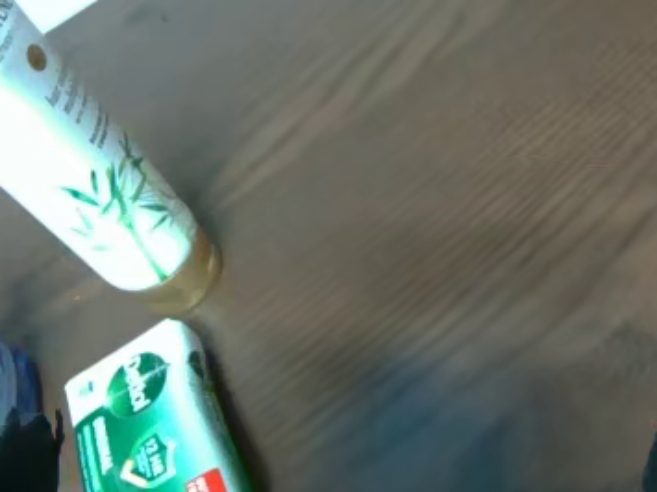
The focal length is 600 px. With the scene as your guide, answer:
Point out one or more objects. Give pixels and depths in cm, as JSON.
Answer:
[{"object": "long tube", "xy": [39, 95], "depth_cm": 21.0}, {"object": "soap box", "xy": [154, 455], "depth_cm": 21.5}]

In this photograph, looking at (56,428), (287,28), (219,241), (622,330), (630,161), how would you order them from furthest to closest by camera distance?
(287,28) → (219,241) → (56,428) → (630,161) → (622,330)

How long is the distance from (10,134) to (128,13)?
0.35 metres

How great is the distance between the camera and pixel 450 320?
23.7 cm

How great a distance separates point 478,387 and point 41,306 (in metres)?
0.24

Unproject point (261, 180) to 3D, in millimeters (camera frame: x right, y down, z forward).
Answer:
(-36, -35, 327)

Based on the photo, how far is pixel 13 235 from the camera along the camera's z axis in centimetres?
37.7

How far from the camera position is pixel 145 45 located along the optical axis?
470 millimetres

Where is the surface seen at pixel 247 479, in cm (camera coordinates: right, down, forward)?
(-2.9, 8.4, 21.4)

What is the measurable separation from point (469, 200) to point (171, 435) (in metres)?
0.16

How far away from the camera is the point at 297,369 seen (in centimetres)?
24.9

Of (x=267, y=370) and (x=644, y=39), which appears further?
(x=644, y=39)

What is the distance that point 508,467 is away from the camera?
0.649 ft

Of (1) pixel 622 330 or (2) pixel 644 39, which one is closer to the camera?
(1) pixel 622 330

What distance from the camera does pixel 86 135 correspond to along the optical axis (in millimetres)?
225

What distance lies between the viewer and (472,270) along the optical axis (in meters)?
0.25

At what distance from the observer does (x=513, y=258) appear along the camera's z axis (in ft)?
0.80

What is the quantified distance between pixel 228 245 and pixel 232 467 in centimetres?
12.4
